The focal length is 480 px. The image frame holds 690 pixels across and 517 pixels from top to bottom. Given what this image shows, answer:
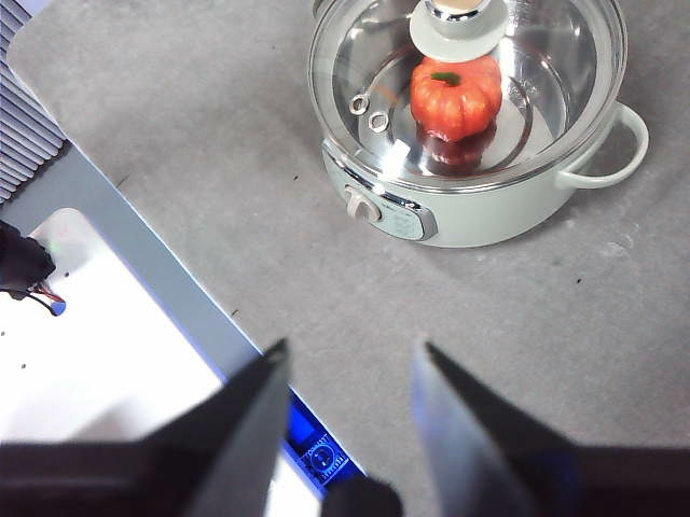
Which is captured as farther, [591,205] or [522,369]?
[591,205]

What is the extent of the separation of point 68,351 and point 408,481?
37.0 cm

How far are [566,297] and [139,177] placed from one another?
47.4 centimetres

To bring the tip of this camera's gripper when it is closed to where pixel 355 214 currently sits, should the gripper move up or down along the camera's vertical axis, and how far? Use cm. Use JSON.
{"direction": "up", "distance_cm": 6.2}

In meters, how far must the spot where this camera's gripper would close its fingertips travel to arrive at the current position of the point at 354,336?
0.333

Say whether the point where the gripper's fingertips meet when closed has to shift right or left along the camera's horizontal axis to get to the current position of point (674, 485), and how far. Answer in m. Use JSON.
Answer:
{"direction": "right", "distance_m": 0.035}

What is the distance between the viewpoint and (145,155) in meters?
0.574

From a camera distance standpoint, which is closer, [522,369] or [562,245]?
[522,369]

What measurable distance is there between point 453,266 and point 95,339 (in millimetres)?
377

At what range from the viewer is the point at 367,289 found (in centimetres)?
47.5

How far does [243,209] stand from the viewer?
0.528 meters

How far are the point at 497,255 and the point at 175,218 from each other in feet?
1.131

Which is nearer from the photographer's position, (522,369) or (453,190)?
(453,190)

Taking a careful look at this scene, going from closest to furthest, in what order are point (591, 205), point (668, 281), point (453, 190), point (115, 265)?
1. point (453, 190)
2. point (668, 281)
3. point (591, 205)
4. point (115, 265)

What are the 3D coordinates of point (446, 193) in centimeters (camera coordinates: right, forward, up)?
(6.7, 34.7, 4.5)

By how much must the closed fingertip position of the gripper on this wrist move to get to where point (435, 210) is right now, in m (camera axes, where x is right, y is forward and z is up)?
(0.062, 0.238, 0.061)

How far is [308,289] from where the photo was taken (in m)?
0.486

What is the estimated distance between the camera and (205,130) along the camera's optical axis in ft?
1.872

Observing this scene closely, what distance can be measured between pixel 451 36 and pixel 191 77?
0.380 metres

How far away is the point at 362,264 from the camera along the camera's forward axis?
483mm

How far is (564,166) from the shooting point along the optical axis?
1.135ft

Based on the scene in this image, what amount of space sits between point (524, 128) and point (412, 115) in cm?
10.6

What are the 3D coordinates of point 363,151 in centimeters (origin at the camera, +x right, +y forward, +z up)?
(0.8, 37.5, 8.2)

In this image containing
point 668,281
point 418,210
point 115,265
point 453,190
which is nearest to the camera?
point 453,190

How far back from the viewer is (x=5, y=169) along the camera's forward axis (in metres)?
1.519

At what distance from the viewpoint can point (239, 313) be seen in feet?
1.610

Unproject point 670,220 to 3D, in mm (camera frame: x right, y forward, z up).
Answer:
(286, 441, 33)
